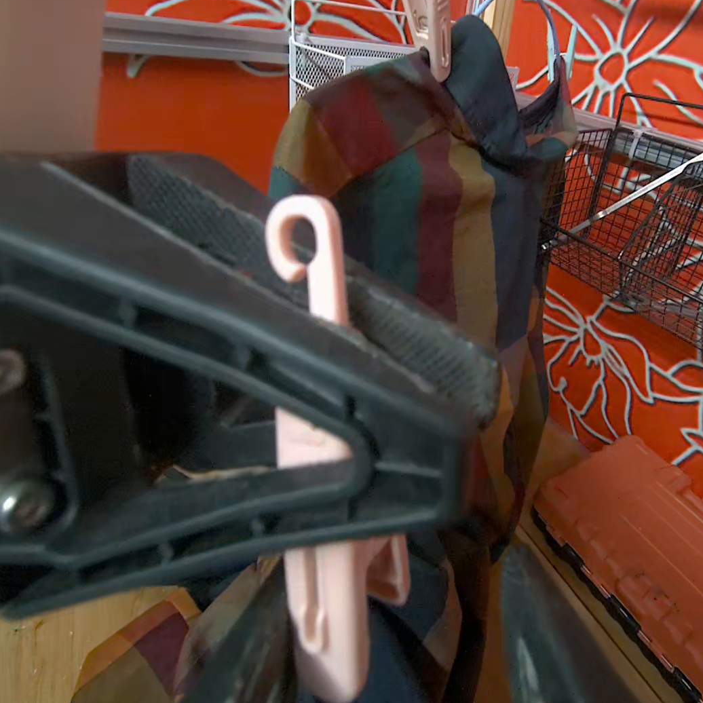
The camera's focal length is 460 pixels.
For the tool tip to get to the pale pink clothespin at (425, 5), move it seven millimetres right, one hundred sixteen millimetres up and two hundred thirty-five millimetres forward.
